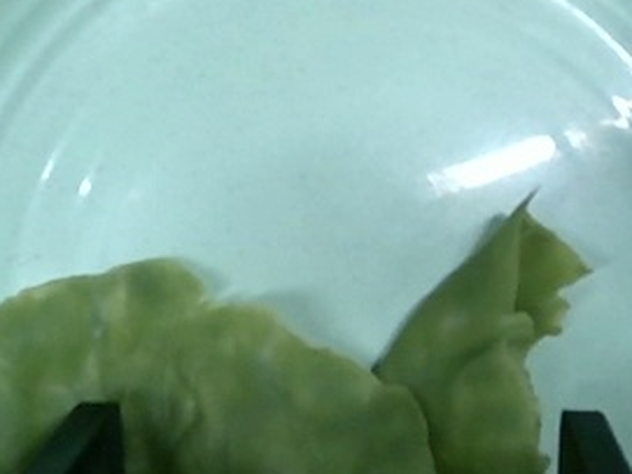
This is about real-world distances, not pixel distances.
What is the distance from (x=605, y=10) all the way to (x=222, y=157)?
0.08 m

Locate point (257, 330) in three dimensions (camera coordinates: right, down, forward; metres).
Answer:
(-0.010, 0.016, 0.163)

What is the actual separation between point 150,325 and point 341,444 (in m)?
0.04

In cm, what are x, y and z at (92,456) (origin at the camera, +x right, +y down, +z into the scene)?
(-3.5, 3.4, 15.0)

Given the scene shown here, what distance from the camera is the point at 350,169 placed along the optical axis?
17.8 centimetres

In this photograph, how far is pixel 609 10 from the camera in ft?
0.59

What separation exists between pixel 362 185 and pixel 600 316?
53 mm

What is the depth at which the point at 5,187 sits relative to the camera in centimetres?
16.9

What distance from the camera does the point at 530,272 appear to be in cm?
17.0

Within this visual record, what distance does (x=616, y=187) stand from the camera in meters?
0.18

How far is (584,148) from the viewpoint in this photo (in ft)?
0.59

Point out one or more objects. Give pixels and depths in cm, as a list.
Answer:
- lettuce (297, 465): 15.3 cm
- green plate (346, 24): 17.9 cm

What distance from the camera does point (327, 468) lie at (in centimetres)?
15.3

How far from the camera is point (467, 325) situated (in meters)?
0.16

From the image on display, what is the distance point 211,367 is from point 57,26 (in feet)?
0.23
